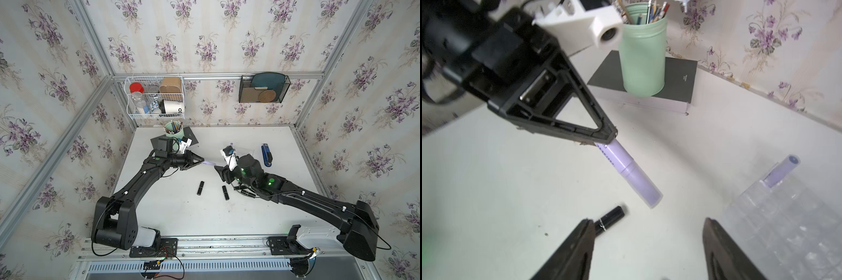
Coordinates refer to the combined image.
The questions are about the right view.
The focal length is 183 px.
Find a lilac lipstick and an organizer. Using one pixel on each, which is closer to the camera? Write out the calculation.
Lilac lipstick: at (631, 174), depth: about 15.6 cm
Organizer: at (801, 225), depth: about 30.6 cm
Comparison: 15.6 < 30.6
Closer: lilac lipstick
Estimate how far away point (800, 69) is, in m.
0.45
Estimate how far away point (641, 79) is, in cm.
40.7
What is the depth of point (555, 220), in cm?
31.8
